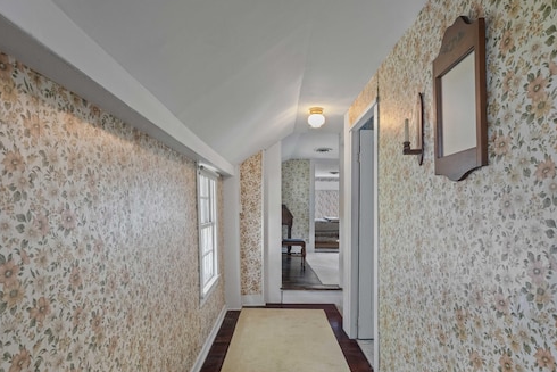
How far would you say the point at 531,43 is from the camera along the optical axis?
875mm

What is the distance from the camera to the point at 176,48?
1209 millimetres

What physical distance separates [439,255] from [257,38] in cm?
121

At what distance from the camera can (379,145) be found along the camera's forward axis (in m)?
2.37

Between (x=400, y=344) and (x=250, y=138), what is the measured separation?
2164mm

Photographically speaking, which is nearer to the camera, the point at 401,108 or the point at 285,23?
the point at 285,23

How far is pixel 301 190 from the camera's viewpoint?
8.22 meters

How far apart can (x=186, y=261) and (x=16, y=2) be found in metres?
1.98

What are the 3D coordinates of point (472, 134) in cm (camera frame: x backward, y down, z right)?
(-114, -17, 65)

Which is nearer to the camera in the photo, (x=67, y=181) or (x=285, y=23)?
(x=67, y=181)

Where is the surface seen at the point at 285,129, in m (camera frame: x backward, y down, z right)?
(-3.91, -0.64, 0.09)

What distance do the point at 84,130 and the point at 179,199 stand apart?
1.17 m

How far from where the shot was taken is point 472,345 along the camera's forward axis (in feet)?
3.65

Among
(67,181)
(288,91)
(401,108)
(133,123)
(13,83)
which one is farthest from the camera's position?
(288,91)

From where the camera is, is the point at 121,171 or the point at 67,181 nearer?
the point at 67,181

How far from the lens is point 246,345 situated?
3.10m

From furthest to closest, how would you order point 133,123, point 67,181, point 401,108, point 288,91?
point 288,91, point 401,108, point 133,123, point 67,181

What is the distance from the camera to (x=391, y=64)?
2.09m

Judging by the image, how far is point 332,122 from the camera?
12.7 ft

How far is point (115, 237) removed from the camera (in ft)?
4.50

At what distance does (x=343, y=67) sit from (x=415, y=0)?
78 centimetres

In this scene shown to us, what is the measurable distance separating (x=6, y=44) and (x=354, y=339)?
332 centimetres

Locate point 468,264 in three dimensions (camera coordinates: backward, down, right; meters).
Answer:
(-1.16, 0.28, 0.67)
